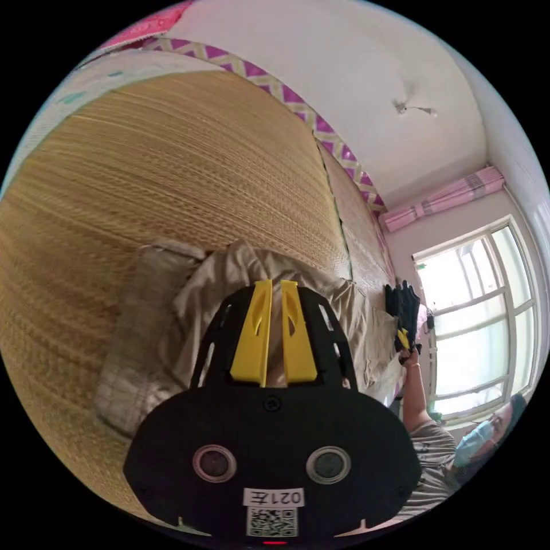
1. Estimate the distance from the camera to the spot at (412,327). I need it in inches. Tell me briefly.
Maybe 44.1 inches.
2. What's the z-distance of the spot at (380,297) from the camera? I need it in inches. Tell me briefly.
Approximately 44.6 inches.
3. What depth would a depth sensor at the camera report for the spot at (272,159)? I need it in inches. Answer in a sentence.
It's about 22.3 inches away.
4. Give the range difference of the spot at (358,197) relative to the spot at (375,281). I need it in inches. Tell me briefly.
Around 31.1 inches, I think.
